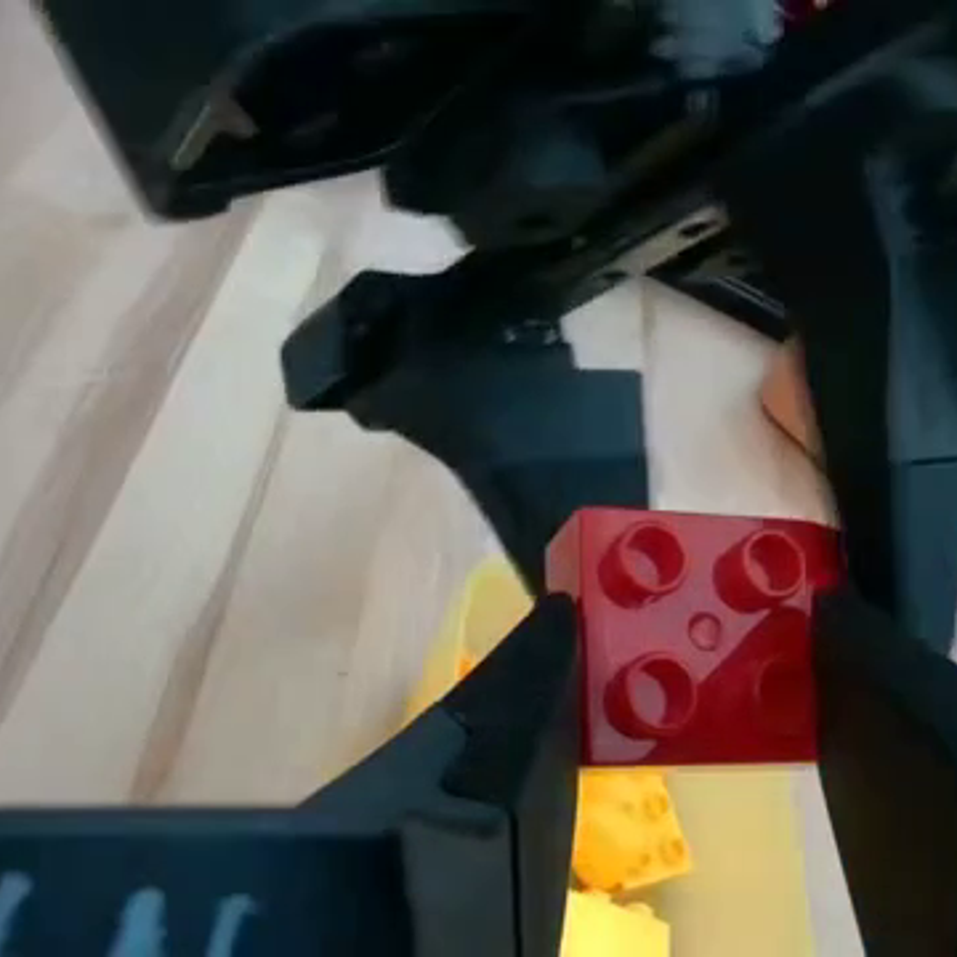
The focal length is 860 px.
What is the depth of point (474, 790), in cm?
6.0
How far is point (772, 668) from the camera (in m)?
0.100
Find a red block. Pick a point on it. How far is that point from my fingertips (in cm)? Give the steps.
Where the fingertips would meet: pixel (679, 630), depth ≈ 10.9 cm
Red block: pixel (695, 586), depth ≈ 10.2 cm
Forward = object depth − fingertip depth = 10.2 − 10.9 = -0.7 cm
Right of the fingertips ≈ 0.1 cm
Down from the fingertips ≈ -0.6 cm
Distance = √(forward² + right² + down²) = √((-0.7)² + 0.1² + (-0.6)²) = 0.9 cm
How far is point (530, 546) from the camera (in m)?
0.154
